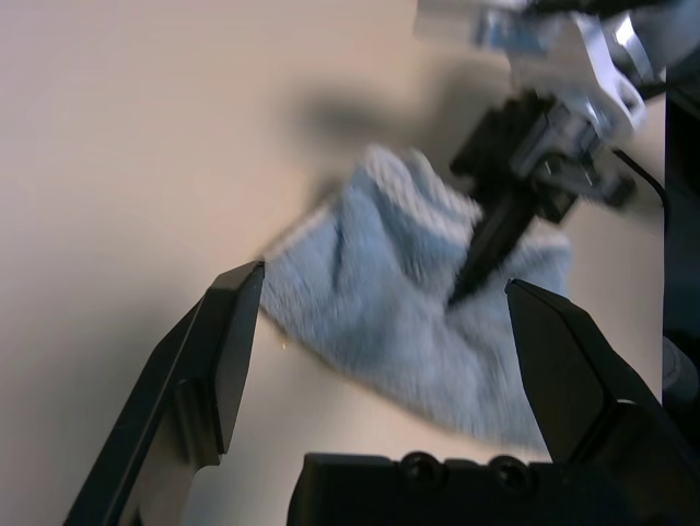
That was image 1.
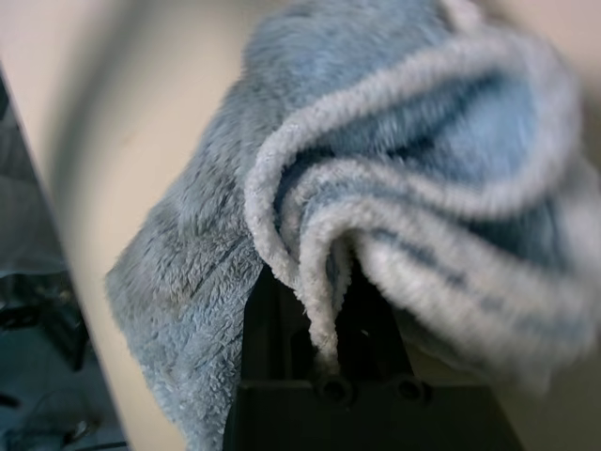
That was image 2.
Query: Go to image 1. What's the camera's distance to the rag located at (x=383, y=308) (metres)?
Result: 0.205 m from the camera.
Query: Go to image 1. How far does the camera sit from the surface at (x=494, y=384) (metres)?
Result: Somewhere near 0.205 m.
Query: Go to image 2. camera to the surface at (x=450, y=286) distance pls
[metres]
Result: Around 0.087 m.
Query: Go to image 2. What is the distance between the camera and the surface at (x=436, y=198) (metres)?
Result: That's 0.088 m.
